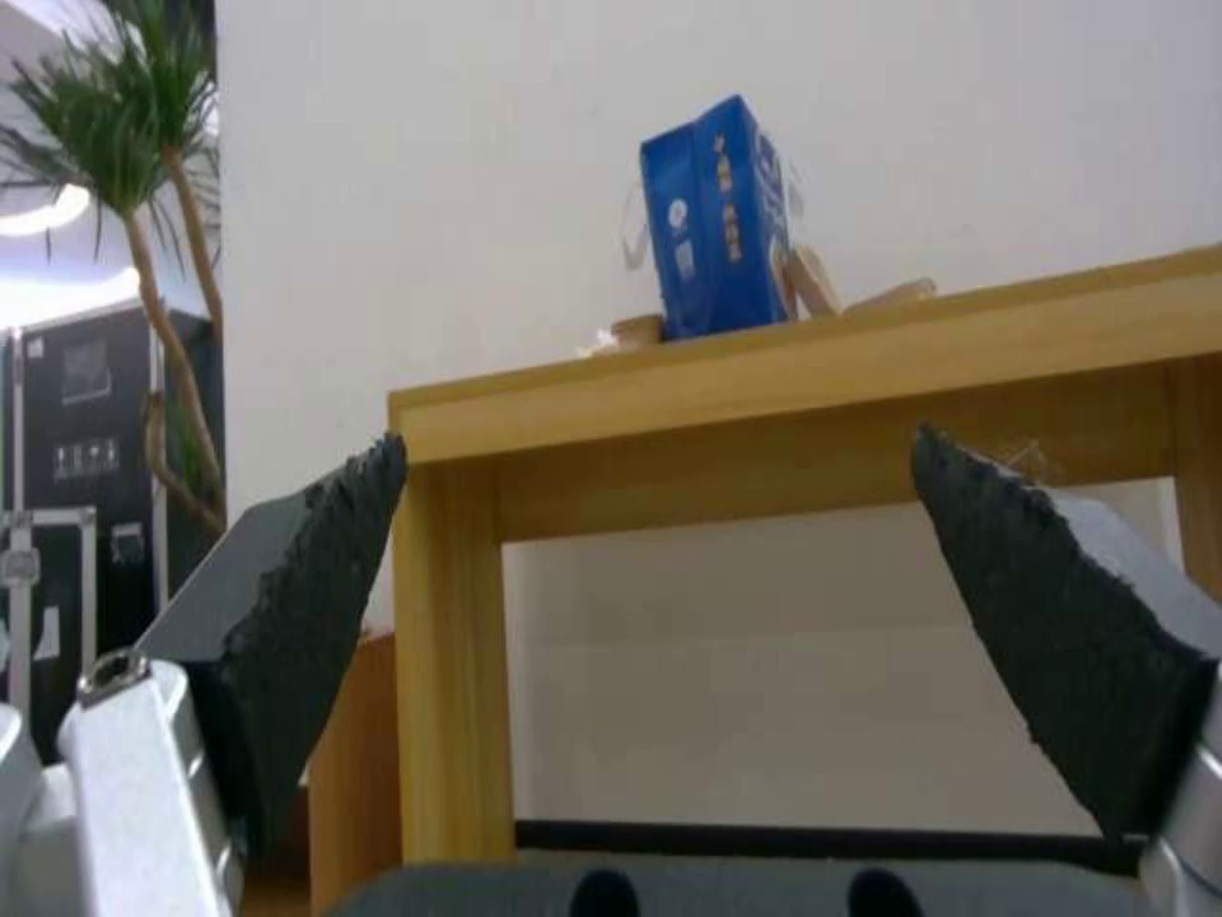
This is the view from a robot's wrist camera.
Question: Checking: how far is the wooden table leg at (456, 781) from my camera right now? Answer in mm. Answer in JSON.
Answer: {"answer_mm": 1189}

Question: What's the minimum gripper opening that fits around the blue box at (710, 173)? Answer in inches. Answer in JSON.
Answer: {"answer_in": 9.4}

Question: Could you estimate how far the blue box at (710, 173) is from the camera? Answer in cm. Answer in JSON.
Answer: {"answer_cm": 98.8}

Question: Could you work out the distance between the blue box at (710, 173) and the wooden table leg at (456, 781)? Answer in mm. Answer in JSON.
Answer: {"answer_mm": 942}

